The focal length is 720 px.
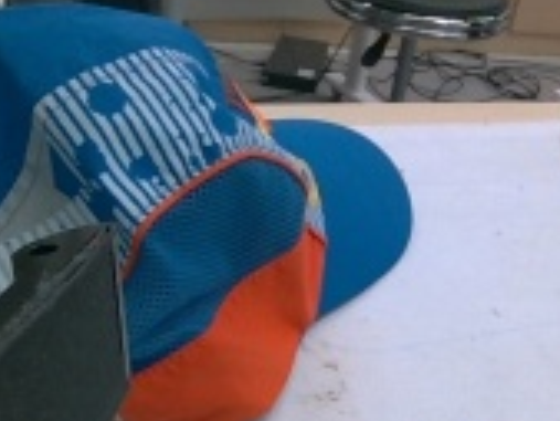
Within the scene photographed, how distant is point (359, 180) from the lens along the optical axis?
34.8 centimetres

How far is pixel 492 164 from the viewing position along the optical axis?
43.0cm

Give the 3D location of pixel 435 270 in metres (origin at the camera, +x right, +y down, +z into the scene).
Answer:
(0.071, 0.027, 0.320)

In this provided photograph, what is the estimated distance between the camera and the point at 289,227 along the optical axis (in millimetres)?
239

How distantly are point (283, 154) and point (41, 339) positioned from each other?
172mm

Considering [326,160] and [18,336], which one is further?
[326,160]

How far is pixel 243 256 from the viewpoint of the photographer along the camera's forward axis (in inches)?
8.83

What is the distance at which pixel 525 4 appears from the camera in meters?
2.888

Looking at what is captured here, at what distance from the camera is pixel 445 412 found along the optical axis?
0.244 m

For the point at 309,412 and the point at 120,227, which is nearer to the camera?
the point at 120,227

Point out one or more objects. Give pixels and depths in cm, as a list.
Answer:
- cap (104,190): 20.0 cm

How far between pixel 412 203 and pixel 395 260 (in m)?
0.062

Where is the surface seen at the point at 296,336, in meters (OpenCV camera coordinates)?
(0.006, 0.043, 0.246)

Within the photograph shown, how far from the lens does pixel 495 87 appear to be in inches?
101.12

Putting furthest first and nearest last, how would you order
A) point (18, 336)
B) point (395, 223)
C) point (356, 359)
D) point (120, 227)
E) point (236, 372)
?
1. point (395, 223)
2. point (356, 359)
3. point (236, 372)
4. point (120, 227)
5. point (18, 336)

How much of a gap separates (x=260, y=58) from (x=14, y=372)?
99.66 inches

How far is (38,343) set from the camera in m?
0.075

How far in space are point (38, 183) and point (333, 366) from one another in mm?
120
